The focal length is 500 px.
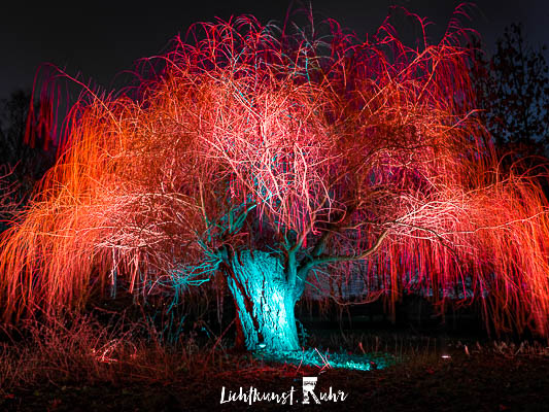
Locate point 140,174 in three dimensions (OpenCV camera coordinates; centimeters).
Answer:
(-198, -47, 749)

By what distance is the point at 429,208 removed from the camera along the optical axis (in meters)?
7.82

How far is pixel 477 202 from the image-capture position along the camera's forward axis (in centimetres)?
755

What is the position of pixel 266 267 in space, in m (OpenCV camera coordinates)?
(-0.14, 1.03, 8.45)

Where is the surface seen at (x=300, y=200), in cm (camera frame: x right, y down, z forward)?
(36, -8, 693)

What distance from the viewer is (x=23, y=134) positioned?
16017 mm

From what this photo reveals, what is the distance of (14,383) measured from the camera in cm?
584

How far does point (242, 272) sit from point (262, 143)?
2.44 m

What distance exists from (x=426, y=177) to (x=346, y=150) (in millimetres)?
1458

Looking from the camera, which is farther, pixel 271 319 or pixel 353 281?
pixel 353 281

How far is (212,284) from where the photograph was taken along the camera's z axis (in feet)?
35.3

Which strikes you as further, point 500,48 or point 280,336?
point 500,48

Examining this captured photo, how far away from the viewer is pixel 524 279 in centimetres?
736

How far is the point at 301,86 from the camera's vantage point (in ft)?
22.4

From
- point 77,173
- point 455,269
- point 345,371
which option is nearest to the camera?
point 345,371

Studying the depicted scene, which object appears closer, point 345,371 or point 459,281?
point 345,371

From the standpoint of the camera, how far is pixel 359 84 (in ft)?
24.5

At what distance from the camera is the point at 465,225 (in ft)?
25.3

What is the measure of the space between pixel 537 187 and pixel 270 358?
4.77 metres

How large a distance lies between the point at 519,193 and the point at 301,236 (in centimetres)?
357

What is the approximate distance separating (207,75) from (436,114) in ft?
11.4

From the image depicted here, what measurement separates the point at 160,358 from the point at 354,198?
12.3 feet

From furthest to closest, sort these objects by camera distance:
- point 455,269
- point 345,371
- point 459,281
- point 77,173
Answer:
point 459,281, point 455,269, point 77,173, point 345,371
